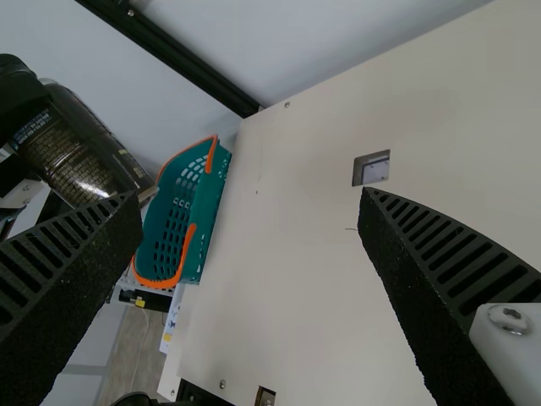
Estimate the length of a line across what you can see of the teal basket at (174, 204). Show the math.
True size ≈ 38.5 cm
Edge pixels: (161, 289), (198, 142)
Size in pixels = sqrt((198 - 161)^2 + (289 - 142)^2) = 152 px
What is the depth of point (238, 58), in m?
0.717
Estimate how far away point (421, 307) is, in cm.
7.3
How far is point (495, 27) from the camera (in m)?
0.436
